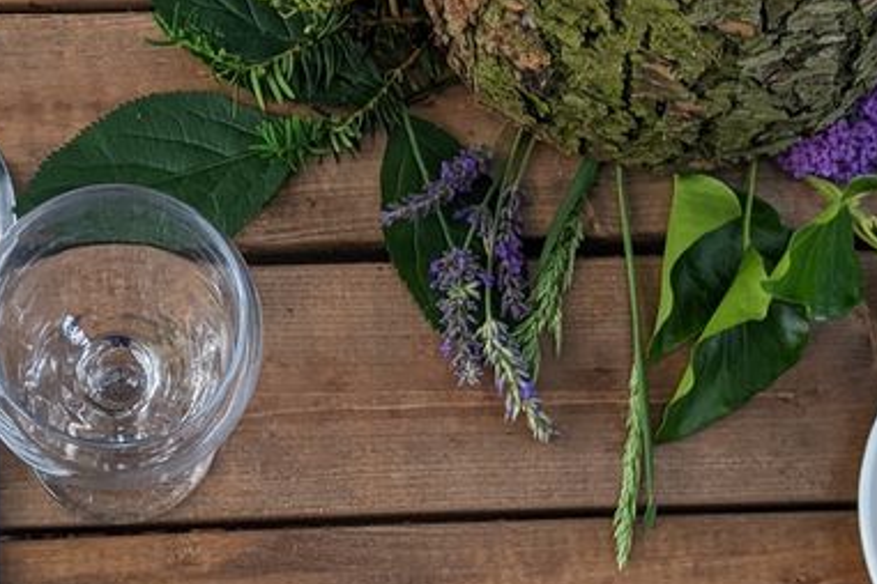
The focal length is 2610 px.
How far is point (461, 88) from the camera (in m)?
0.964
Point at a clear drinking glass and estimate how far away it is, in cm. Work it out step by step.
Position in the image: (116, 348)
Edges: (107, 187), (125, 520)
Size in pixels = √((125 - 107)² + (520 - 187)²) = 333 px
Actual size ≈ 11.5 cm
Depth = focal length · actual size / size in pixels = 2610 · 11.5 / 333 = 90.1 cm
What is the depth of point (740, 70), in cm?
85.5
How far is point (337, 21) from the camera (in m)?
0.953
